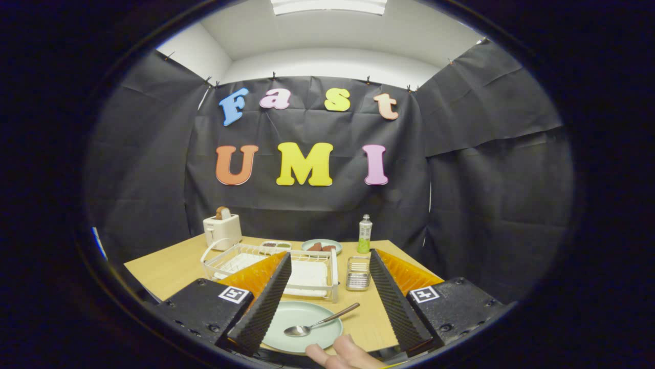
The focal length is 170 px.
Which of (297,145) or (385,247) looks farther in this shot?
(297,145)

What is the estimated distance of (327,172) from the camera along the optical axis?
1.023 metres

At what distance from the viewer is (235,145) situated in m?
0.938

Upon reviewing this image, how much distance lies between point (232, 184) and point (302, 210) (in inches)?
19.93

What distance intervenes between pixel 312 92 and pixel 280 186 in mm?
834

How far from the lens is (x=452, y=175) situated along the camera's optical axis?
81.9cm

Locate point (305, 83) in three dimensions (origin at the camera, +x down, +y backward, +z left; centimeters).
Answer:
(-94.6, -101.6, 21.0)

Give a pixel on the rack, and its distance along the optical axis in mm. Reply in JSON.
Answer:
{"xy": [308, 274], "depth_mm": 484}

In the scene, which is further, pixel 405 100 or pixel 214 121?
pixel 405 100

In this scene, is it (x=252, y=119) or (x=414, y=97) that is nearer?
(x=252, y=119)

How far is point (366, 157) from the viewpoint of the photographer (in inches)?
41.35

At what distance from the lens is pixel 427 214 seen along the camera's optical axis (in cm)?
104.3

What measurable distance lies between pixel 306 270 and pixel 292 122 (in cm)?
99.4

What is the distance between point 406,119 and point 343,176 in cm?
74.0

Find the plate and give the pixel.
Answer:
(302, 319)

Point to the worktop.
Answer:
(168, 269)

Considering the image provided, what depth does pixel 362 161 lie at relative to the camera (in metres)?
1.046

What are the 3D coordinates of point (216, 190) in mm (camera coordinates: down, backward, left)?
(6, -905, 772)

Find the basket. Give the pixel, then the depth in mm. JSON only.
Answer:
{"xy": [358, 273], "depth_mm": 427}

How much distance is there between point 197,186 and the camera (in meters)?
0.859

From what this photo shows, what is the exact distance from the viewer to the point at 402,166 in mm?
1069
